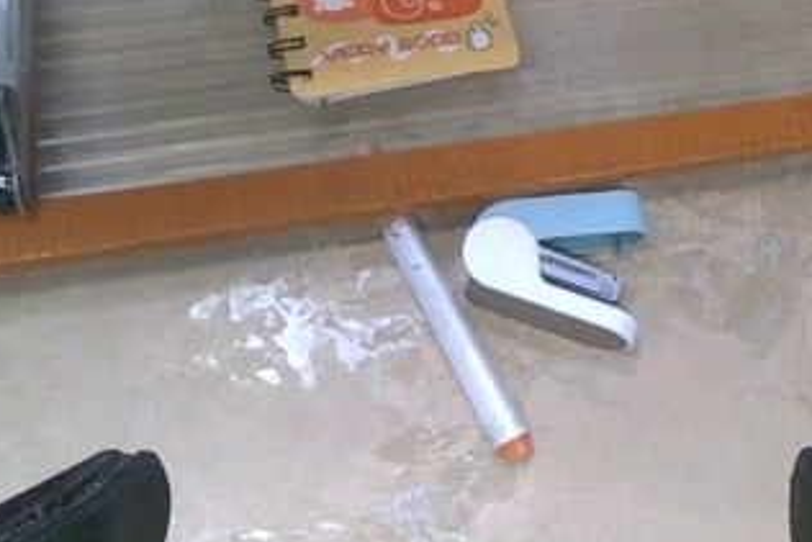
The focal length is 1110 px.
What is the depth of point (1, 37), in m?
0.36
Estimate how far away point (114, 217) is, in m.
0.35
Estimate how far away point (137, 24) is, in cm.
39.0
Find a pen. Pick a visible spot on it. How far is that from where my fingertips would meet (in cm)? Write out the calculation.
Where the fingertips would meet: at (472, 475), depth ≈ 14.8 cm
Pen: at (404, 237), depth ≈ 38.4 cm
Forward = object depth − fingertip depth = 38.4 − 14.8 = 23.6 cm
Right of the fingertips ≈ -3.6 cm
Down from the fingertips ≈ -4.2 cm
Distance = √(forward² + right² + down²) = √(23.6² + (-3.6)² + (-4.2)²) = 24.2 cm
